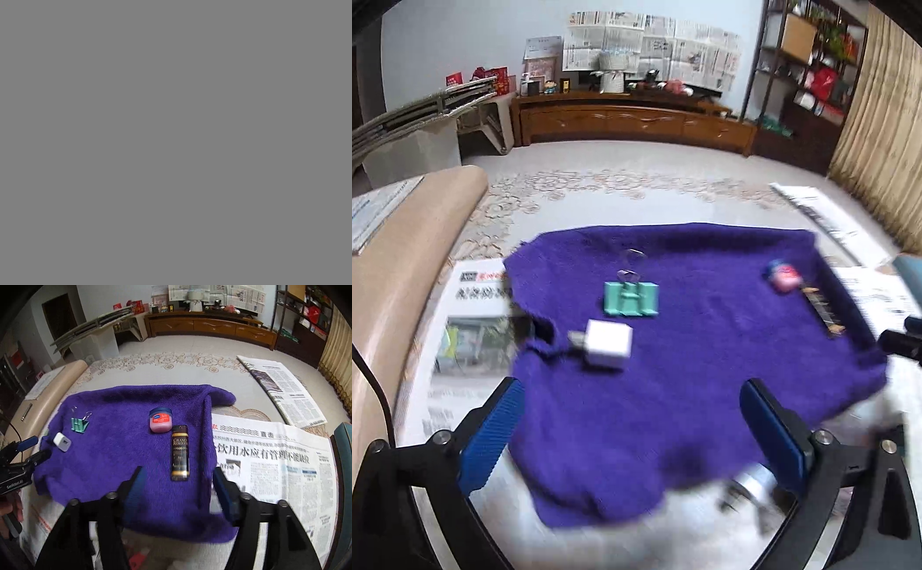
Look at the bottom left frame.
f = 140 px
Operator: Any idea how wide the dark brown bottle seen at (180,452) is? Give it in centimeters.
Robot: About 2.2 centimetres.
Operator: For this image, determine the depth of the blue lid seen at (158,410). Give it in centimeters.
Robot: About 19.8 centimetres.
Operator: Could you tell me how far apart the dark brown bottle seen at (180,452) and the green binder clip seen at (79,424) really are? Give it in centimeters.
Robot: About 20.1 centimetres.
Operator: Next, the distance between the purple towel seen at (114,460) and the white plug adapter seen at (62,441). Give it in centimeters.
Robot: About 12.5 centimetres.
